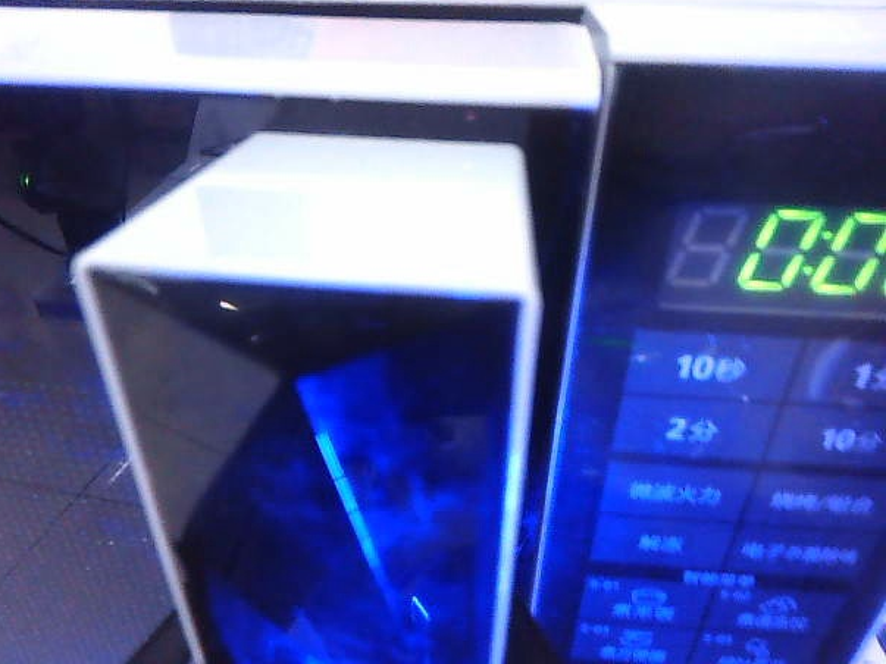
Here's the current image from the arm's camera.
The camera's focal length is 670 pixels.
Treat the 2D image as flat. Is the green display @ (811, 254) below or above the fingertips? above
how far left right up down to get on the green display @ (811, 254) right: 6.9cm, then up: 3.4cm
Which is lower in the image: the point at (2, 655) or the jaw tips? the point at (2, 655)
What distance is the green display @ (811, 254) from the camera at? 10.5cm
